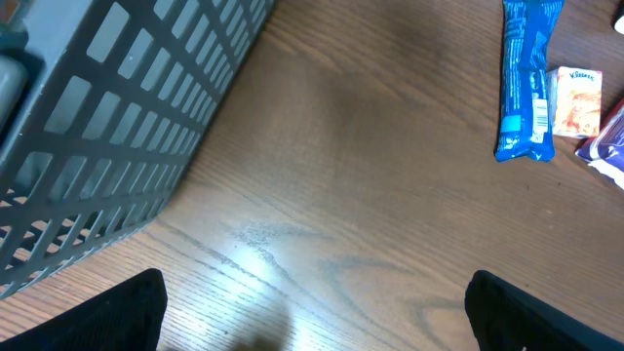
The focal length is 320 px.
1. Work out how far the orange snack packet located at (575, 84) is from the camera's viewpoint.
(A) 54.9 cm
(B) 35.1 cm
(B) 35.1 cm
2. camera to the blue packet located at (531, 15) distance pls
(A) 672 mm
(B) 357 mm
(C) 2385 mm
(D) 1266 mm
(B) 357 mm
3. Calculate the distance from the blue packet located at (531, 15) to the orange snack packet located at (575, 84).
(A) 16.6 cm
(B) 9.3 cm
(B) 9.3 cm
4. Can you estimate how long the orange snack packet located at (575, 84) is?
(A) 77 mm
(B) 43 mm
(A) 77 mm
